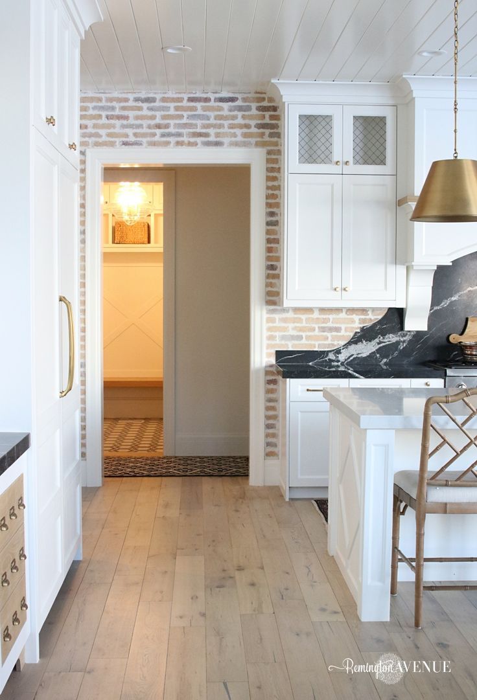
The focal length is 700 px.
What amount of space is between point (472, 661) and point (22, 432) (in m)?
1.85

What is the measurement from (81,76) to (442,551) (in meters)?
3.68

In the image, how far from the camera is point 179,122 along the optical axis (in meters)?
5.03

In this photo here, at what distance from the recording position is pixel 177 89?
493 cm

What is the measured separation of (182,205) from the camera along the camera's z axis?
20.4ft

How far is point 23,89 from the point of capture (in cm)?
243

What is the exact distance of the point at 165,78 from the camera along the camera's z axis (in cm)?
469

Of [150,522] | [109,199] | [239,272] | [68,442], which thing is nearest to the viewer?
[68,442]

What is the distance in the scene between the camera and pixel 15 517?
7.68 ft

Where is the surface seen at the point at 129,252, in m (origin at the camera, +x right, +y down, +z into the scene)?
(-1.32, -1.17, 8.42)

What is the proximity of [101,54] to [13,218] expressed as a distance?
2.20m

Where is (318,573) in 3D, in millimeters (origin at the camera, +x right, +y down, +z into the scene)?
(396, 1108, 3461)

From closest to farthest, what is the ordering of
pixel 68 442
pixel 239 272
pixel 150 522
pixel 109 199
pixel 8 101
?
pixel 8 101 < pixel 68 442 < pixel 150 522 < pixel 239 272 < pixel 109 199

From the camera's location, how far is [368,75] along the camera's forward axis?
14.9ft

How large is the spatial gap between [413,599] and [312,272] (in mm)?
2359

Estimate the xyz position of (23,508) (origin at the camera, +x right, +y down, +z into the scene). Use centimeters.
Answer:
(-75, 55, 245)

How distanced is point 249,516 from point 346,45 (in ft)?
9.43

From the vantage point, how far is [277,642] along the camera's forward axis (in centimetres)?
275

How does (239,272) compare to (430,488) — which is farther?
(239,272)

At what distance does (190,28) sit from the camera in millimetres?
3758

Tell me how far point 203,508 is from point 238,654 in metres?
1.96

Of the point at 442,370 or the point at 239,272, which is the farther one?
the point at 239,272

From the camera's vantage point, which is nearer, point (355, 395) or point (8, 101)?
point (8, 101)
